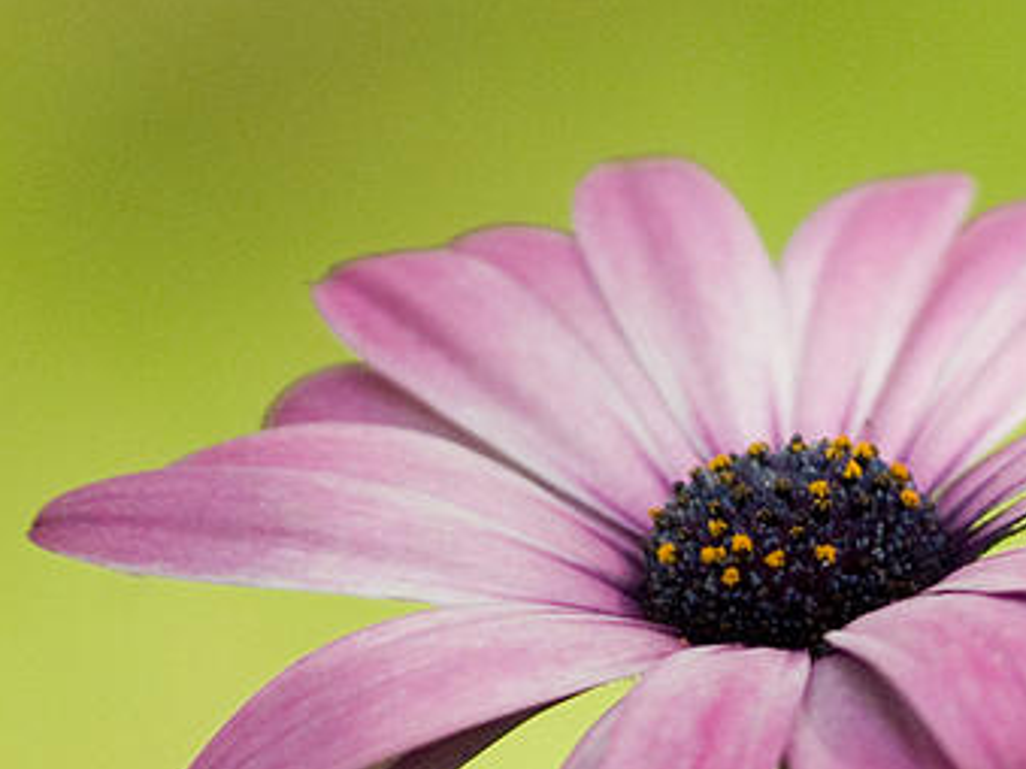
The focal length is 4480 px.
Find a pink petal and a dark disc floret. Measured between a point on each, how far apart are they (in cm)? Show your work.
Pink petal: at (349, 525), depth ≈ 18.2 cm
Dark disc floret: at (791, 543), depth ≈ 19.0 cm
Gap in the image plane ≈ 1.8 cm
Depth gap = 19.0 - 18.2 = 0.8 cm
Distance = √(gap in the image plane² + depth gap²) = √(1.8² + 0.8²) = 2.0 cm
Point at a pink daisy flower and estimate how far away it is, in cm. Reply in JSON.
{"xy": [749, 549], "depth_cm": 18.7}
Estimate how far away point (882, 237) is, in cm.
21.1
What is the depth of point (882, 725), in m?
0.170
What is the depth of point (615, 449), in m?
0.202
